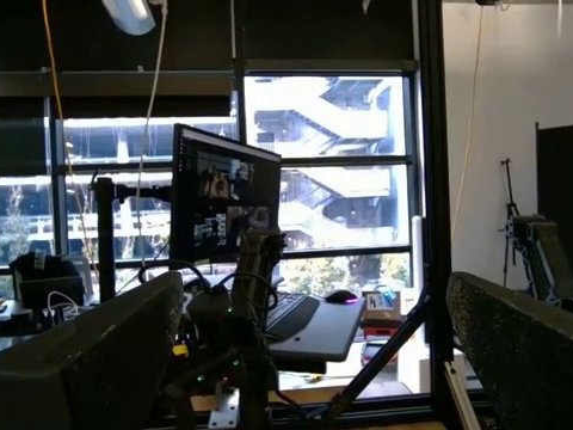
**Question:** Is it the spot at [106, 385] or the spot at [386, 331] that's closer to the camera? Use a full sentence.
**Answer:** Looking at the spot at [106, 385] and the spot at [386, 331], the camera sits closer to the spot at [106, 385].

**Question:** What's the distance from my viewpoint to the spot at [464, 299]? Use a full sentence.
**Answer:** The z-distance from the camera to the spot at [464, 299] is 10 cm.

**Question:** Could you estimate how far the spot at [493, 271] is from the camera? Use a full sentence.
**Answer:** The camera is separated from the spot at [493, 271] by 358 cm.

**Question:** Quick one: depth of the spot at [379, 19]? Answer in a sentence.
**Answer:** The distance between the camera and the spot at [379, 19] comes out to 360 cm.

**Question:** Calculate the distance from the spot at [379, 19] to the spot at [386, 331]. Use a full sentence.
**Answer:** From the spot at [379, 19] to the spot at [386, 331] it is 283 cm.

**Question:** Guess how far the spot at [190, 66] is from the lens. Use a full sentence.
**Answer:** As far as I can tell, the spot at [190, 66] is 338 cm from the camera.

